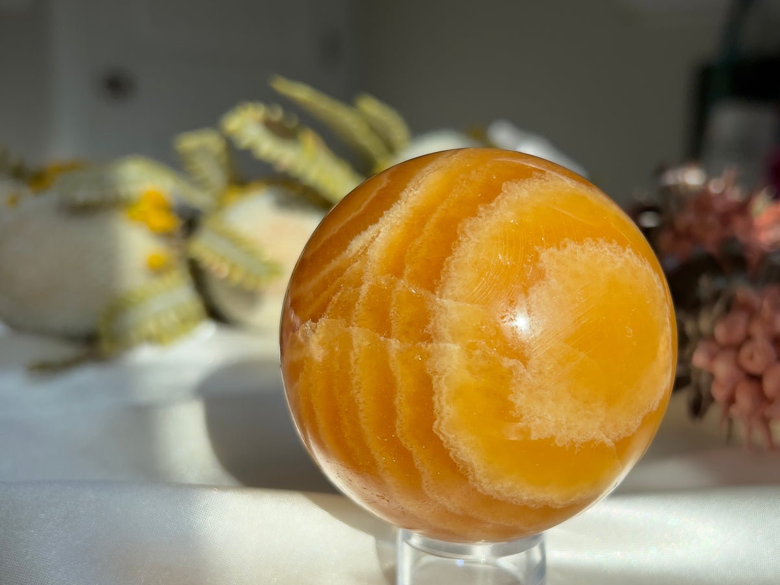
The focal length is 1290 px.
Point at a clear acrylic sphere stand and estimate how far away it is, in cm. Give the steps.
Pixel: (471, 576)
Edges: (397, 573), (545, 580)
Size in pixels = sqrt((545 - 397)**2 + (580 - 573)**2) = 148 px
Physical size ~ 2.6 cm
Distance from the camera = focal length * physical size / size in pixels = 1290 * 2.6 / 148 = 22.7 cm
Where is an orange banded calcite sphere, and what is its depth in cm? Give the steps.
Pixel: (478, 346)
Edges: (284, 359), (675, 331)
Size in pixels = sqrt((675 - 284)**2 + (359 - 331)**2) = 392 px
Physical size ~ 6.1 cm
Distance from the camera = focal length * physical size / size in pixels = 1290 * 6.1 / 392 = 20.1 cm
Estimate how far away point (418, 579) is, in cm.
22.5
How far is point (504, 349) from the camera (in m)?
0.196
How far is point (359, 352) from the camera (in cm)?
20.1
